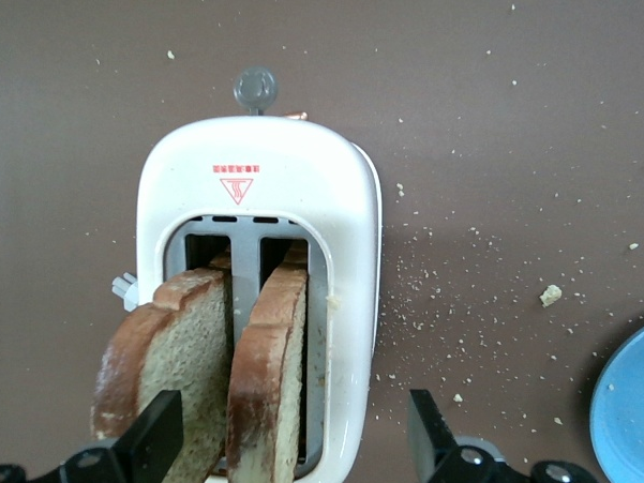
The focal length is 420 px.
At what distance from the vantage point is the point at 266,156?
202 mm

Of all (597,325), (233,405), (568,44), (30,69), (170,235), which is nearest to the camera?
(233,405)

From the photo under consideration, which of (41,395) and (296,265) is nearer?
(296,265)

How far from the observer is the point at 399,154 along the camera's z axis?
350 mm

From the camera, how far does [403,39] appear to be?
1.101 feet

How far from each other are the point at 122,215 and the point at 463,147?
31.4cm

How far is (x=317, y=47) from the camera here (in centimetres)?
34.6

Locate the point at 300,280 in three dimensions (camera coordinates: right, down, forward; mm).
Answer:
(-11, 19, 206)

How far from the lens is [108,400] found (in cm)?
15.3

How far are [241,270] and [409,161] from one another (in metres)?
0.193

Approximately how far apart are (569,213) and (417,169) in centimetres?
12.9

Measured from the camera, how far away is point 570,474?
0.094 metres

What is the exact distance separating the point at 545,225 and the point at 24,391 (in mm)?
544

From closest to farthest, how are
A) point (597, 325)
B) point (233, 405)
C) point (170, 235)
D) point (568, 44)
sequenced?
point (233, 405) < point (170, 235) < point (568, 44) < point (597, 325)

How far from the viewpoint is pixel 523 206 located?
1.123 ft

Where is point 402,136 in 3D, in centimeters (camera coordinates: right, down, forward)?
(6.7, -8.8, 34.7)

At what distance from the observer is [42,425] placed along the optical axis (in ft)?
1.458

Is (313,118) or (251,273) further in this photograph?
(313,118)

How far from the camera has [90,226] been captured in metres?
0.399

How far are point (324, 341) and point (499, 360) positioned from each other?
0.722ft

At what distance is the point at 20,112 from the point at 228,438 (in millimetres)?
397

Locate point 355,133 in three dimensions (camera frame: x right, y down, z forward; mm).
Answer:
(28, -92, 352)

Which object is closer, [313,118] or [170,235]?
[170,235]
